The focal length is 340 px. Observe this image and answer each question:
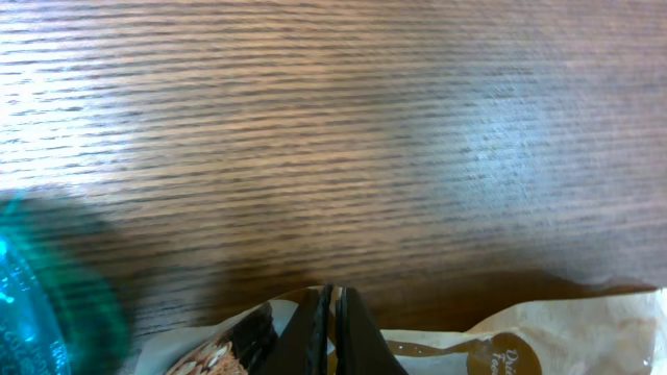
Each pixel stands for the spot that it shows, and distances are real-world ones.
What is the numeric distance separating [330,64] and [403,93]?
0.024 m

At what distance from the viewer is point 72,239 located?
9.1 cm

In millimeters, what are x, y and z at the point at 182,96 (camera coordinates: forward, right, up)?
(91, -41, 25)

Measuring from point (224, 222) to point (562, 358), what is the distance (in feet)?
0.416

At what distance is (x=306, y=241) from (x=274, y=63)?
0.053 m

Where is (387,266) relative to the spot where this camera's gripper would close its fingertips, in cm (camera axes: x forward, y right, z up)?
(1.7, 1.9, 0.8)

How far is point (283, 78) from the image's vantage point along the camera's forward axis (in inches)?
3.74

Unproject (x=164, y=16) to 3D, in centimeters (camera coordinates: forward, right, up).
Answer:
(8.6, -4.4, 4.4)

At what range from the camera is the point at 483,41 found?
10.5cm

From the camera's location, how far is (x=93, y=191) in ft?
0.295

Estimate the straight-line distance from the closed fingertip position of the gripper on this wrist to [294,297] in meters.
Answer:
0.015

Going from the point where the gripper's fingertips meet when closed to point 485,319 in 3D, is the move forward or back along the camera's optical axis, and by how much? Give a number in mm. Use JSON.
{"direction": "forward", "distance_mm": 22}

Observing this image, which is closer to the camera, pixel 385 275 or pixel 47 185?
pixel 47 185

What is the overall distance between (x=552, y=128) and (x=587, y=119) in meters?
0.015

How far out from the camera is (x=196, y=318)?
0.334 feet

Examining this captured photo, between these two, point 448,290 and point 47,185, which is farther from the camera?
point 448,290

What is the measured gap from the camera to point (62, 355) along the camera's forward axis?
9.5 centimetres

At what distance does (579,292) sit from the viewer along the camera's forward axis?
132 millimetres

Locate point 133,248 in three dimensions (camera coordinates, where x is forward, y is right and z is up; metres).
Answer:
(0.095, -0.056, -0.017)

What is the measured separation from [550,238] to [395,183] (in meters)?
0.066

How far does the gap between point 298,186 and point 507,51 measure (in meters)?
0.079

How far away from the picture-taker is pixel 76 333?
0.095 meters

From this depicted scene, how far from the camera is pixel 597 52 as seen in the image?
11.5 centimetres

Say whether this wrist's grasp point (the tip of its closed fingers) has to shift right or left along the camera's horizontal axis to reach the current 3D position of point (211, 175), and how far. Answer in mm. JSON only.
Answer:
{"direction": "left", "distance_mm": 34}
